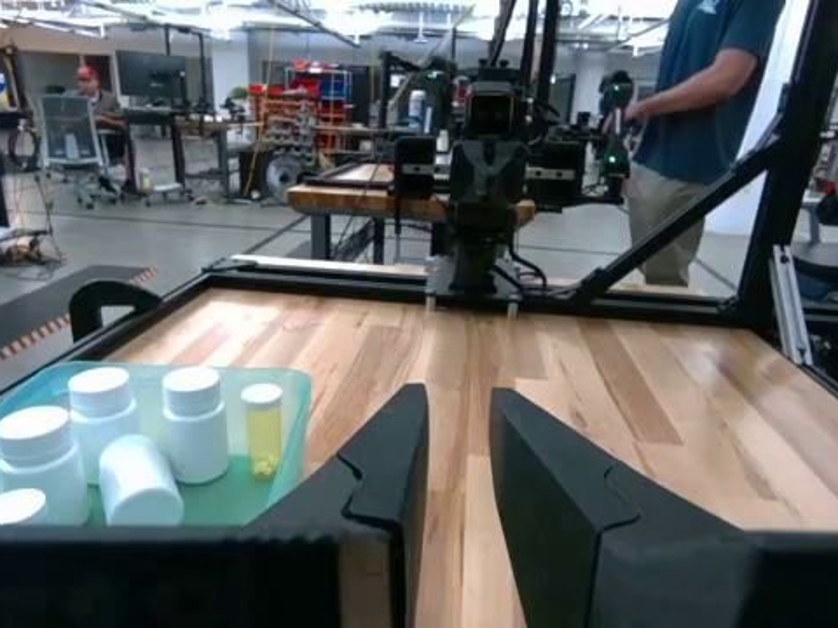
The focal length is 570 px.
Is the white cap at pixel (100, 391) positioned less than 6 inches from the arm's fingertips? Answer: no
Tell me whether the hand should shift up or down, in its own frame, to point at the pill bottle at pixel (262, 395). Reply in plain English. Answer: To aim directly at the pill bottle at pixel (262, 395), the end effector must shift, in its own frame, down.
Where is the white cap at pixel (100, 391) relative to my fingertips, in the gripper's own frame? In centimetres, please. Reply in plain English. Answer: The fingertips will meet the white cap at pixel (100, 391) after a gripper-frame move of 20.9 centimetres to the left, 10.9 centimetres down and 22.1 centimetres forward.
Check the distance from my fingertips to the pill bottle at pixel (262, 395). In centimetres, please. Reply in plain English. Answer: The pill bottle at pixel (262, 395) lies roughly 29.3 centimetres from the fingertips.
